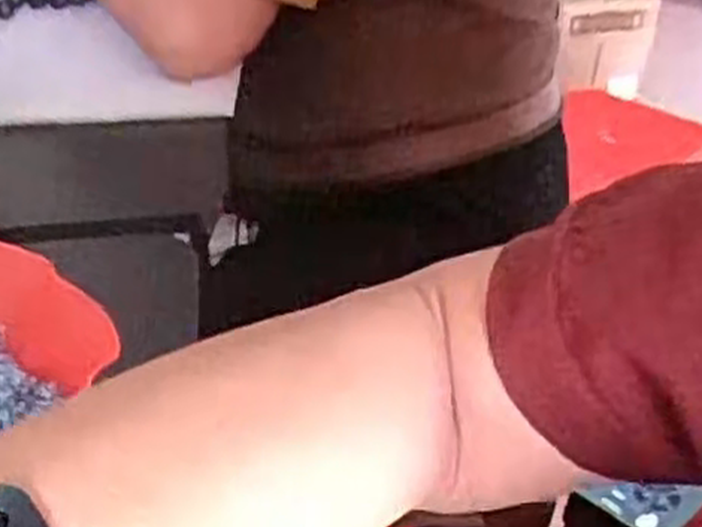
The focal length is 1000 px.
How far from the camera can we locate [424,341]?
0.295 m

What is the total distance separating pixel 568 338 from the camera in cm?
27.3

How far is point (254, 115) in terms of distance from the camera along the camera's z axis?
0.707 m

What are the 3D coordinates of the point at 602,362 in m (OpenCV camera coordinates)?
(0.064, 0.026, 0.269)

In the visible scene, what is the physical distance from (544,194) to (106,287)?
519mm

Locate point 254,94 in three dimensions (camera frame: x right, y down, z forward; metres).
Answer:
(-0.067, -0.113, 0.690)

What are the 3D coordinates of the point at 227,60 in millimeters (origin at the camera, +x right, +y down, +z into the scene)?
(-97, -155, 783)

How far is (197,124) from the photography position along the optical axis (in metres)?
0.688

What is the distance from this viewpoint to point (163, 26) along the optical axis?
2.434ft

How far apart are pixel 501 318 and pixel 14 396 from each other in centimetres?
23.3

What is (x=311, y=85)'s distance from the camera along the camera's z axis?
2.352 ft

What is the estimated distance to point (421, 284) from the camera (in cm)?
31.5

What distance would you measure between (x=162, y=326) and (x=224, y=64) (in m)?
0.280

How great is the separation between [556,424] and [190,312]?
0.336 m

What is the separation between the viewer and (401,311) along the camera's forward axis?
304 millimetres

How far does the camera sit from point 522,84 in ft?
3.067

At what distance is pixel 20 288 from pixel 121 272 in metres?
0.122
